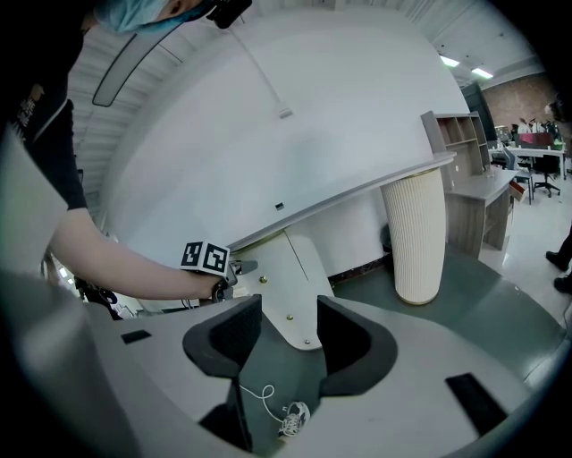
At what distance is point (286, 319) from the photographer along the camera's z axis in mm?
520

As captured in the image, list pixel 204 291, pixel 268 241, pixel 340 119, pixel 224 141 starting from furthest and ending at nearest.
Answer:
pixel 224 141 → pixel 340 119 → pixel 268 241 → pixel 204 291

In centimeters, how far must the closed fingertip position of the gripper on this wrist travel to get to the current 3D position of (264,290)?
40.2

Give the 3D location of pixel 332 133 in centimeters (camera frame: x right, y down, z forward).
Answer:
(29.5, -62.6, 75.0)

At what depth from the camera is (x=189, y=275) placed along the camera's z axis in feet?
0.76

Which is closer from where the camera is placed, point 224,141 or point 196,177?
point 224,141

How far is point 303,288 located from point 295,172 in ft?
2.28

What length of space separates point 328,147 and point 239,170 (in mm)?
617

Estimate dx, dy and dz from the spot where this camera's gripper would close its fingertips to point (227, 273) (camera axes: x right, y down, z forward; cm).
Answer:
(-12.7, 4.4, 17.1)

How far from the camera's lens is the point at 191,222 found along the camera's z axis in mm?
1022

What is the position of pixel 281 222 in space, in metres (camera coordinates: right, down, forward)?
(-0.017, -0.019, 0.349)

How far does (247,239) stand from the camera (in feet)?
1.12

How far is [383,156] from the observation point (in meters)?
0.75

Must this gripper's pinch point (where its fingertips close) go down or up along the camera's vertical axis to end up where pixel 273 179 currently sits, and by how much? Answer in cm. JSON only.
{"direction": "up", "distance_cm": 38.8}

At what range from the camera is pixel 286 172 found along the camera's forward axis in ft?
2.78

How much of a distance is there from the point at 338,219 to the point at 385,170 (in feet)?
1.61

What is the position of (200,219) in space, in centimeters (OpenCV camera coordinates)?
(-72.2, -8.2, 100.5)

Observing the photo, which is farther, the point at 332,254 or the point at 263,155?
the point at 332,254

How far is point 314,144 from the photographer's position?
2.568 feet

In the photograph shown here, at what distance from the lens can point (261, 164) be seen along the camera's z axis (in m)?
0.85

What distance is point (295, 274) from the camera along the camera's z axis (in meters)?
0.47

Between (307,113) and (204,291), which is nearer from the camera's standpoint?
(204,291)

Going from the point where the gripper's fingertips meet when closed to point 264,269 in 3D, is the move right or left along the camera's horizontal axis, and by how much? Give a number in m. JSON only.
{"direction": "left", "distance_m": 0.073}

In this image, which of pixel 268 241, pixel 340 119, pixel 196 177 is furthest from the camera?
pixel 196 177

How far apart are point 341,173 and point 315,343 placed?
40.08 inches

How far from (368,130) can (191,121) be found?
1.35 meters

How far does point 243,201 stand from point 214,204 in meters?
0.25
